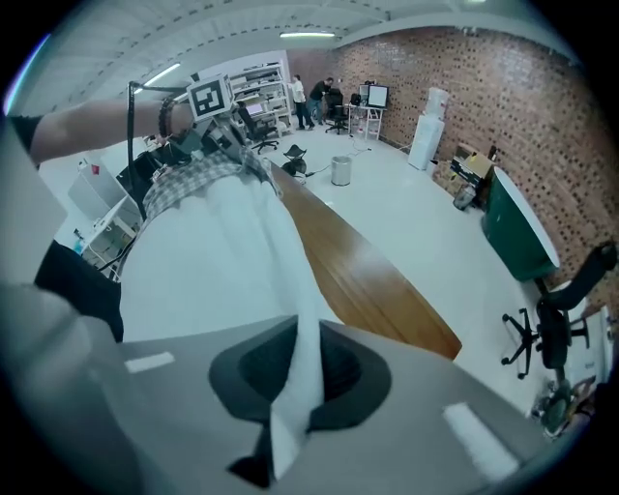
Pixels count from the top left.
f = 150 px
<question>how far pixel (405,244) from pixel (389,225)
Give it in meters.</question>
<answer>They're about 0.25 m apart.</answer>
<question>how far pixel (380,131) from pixel (418,256)
Give it in meters.</question>
<answer>They're about 3.23 m apart.</answer>
<question>how far pixel (397,175) from pixel (403,260)
Give it in meters.</question>
<answer>They're about 1.48 m apart.</answer>
<question>farther from camera: pixel (405,244) than pixel (429,196)?</question>
<answer>no</answer>
